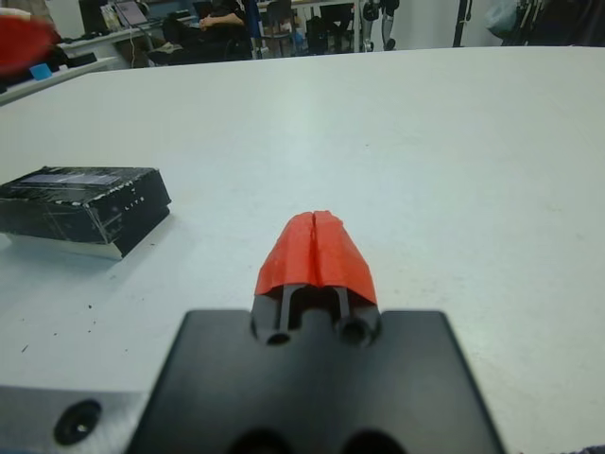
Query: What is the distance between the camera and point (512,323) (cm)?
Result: Point (512,323) sits 11.2 cm from the camera.
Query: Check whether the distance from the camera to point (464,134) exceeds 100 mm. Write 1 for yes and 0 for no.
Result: 1
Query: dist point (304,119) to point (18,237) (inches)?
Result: The real-world distance between point (304,119) and point (18,237) is approximately 10.8 in.
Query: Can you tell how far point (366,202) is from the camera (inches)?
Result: The camera sees point (366,202) at a depth of 7.3 in.
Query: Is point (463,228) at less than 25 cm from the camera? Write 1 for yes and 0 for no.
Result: 1
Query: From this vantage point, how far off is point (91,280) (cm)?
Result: Measured from the camera, point (91,280) is 15.2 cm away.
